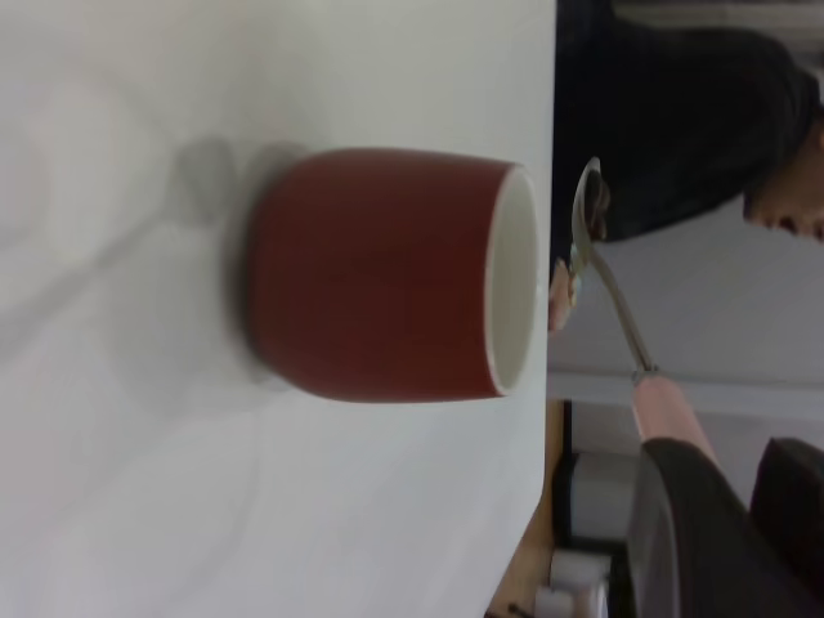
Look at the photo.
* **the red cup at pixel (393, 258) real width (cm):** 11.1
